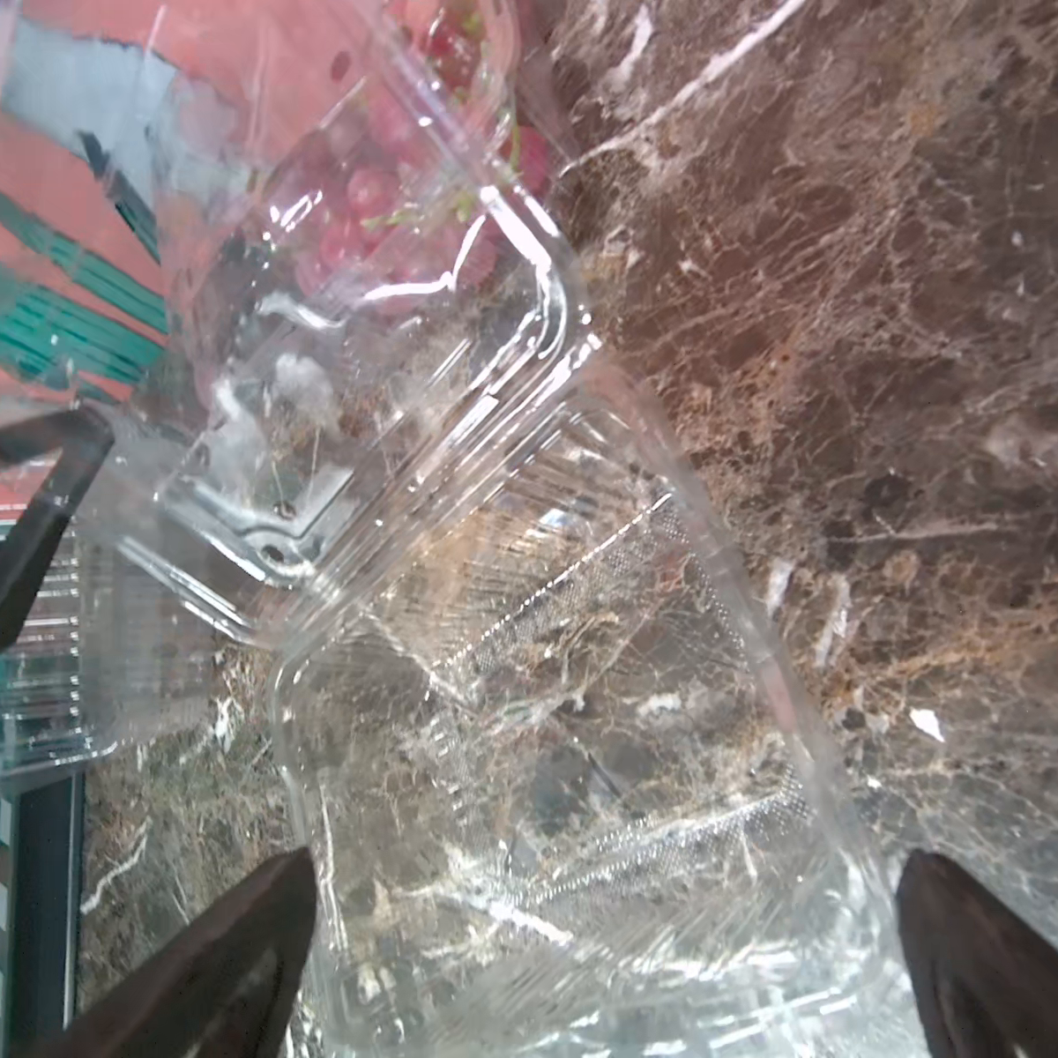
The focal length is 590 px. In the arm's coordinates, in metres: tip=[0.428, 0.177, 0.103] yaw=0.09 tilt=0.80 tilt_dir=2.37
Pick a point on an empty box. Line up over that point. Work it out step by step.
Empty box: pixel (567, 733)
Going straight down, the gripper lands at: (778, 768)
Error right in the picture ~ -0.073 m
Error up in the picture ~ 0.002 m
Picture right, in the arm's axes = (cos(yaw), sin(yaw)) = (cos(0.09), sin(0.09)) = (0.996, 0.090)
Picture up, in the arm's axes = (-sin(yaw), cos(yaw)) = (-0.090, 0.996)
Move = error right * picture right + error up * picture up = -0.073 * (0.996, 0.090) + 0.002 * (-0.090, 0.996) = (-0.073, -0.005) m
Target = tip + move = (0.428, 0.177) + (-0.073, -0.005) = (0.355, 0.172) m
Length of the move = sqrt((-0.073)**2 + (-0.005)**2) = 0.073 m
Lined up before the move (within 0.02 m)? 0.073 >= 0.02, so no
